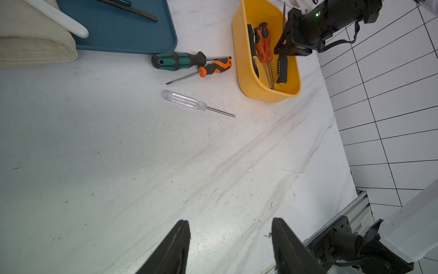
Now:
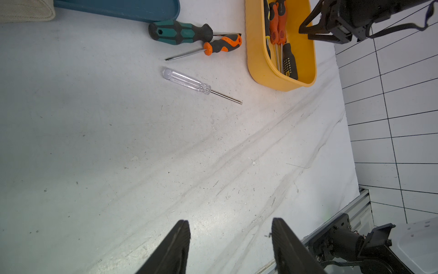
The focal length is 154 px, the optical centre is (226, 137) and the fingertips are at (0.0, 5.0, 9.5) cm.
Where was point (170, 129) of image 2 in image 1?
[172, 143]
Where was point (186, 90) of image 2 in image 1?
[185, 108]
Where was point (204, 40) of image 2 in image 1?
[199, 65]
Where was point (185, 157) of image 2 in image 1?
[186, 167]
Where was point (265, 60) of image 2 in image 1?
[253, 77]
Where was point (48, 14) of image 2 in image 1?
[72, 55]
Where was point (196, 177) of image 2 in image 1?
[197, 185]
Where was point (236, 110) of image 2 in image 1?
[230, 123]
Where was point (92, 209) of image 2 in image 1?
[105, 217]
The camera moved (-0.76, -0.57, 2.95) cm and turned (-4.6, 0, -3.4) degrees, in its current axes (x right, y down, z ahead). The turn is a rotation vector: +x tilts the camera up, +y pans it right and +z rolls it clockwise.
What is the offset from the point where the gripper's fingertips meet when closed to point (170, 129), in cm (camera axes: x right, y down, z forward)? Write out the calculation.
In image 1: (172, 143)
Lens distortion: small
With the camera's turn undone = (172, 143) rotated by (4.6, 0, 3.4) degrees = (172, 127)
Disparity in x = 172 - 170 = 2 px, too small to triangulate
Depth by eye ≈ 22.8 cm
Right of the camera = (x - centre x) · depth / focal length = (170 - 226) · 22.8 / 154 = -8.3 cm
Down from the camera = (y - centre y) · depth / focal length = (129 - 137) · 22.8 / 154 = -1.2 cm
Offset = (right, down, depth) - fingertips = (-8.3, -1.2, 22.8) - (0.0, 5.0, 9.5) = (-8.3, -6.2, 13.3) cm
Is that point where the fingertips would close? no
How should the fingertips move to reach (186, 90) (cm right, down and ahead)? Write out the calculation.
In image 1: (185, 108)
Lens distortion: small
With the camera's turn undone = (185, 108) rotated by (4.6, 0, 3.4) degrees = (186, 93)
Disparity in y = 93 - 90 = 3 px, too small to triangulate
Depth by eye ≈ 24.7 cm
Right of the camera ≈ -6.4 cm
Down from the camera ≈ -7.1 cm
Offset = (right, down, depth) - fingertips = (-6.4, -7.1, 24.7) - (0.0, 5.0, 9.5) = (-6.4, -12.1, 15.2) cm
Is that point where the fingertips would close? no
